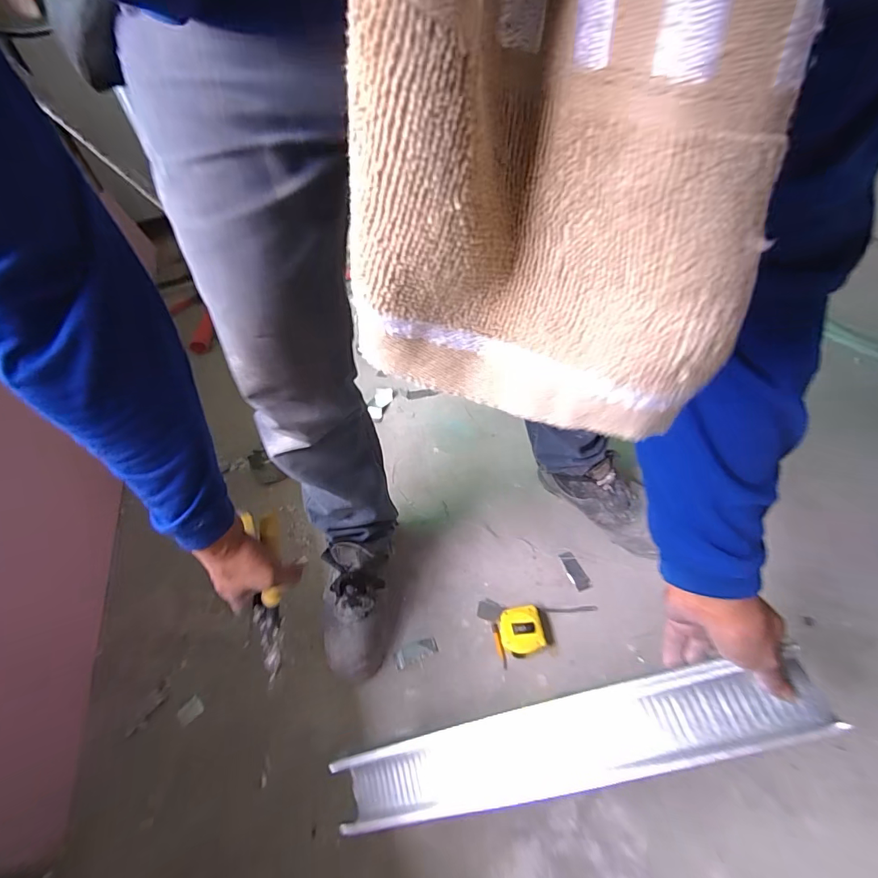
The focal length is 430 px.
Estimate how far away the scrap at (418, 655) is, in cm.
69.4
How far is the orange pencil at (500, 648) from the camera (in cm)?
68.6
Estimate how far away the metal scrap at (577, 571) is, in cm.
75.9
